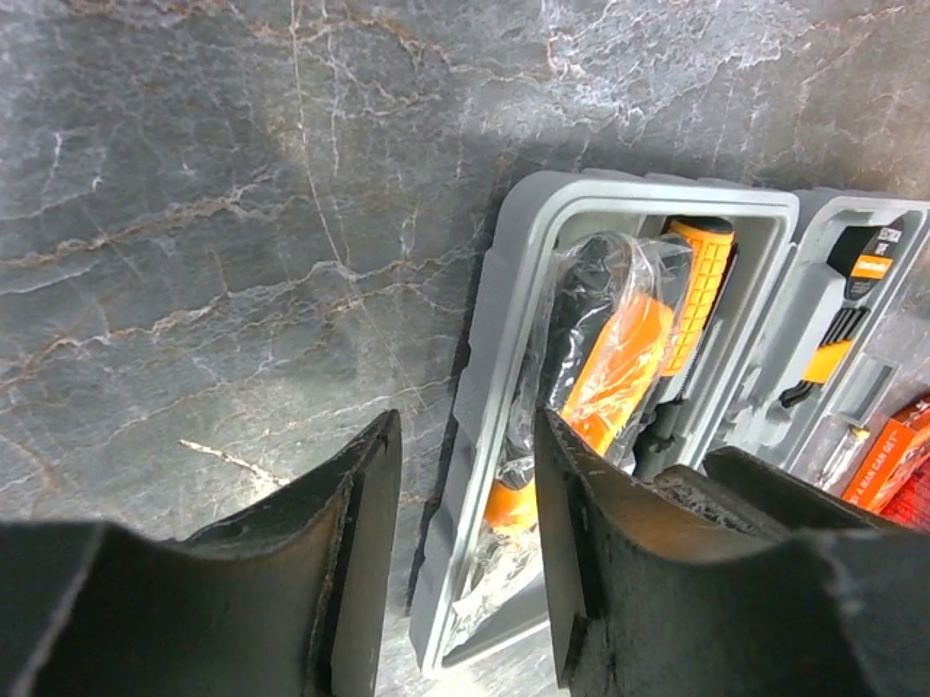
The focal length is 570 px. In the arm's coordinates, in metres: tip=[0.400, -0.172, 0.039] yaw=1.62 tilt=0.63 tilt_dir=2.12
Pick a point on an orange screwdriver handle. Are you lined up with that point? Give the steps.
Orange screwdriver handle: at (708, 235)
Going straight down, the gripper lands at: (416, 372)
Offset right in the picture ≈ 0.092 m
Offset up in the picture ≈ 0.032 m
Picture right, in the arm's axes = (cos(yaw), sin(yaw)) = (cos(1.62), sin(1.62)) = (-0.049, 0.999)
Picture up, in the arm's axes = (-sin(yaw), cos(yaw)) = (-0.999, -0.049)
Move = offset right × picture right + offset up × picture up = 0.092 × (-0.049, 0.999) + 0.032 × (-0.999, -0.049) = (-0.036, 0.090) m
Target = tip + move = (0.400, -0.172) + (-0.036, 0.090) = (0.364, -0.082) m
Distance to move = √((-0.036)² + 0.090²) = 0.097 m
Lined up (within 0.02 m)? 0.097 ≥ 0.02, so no
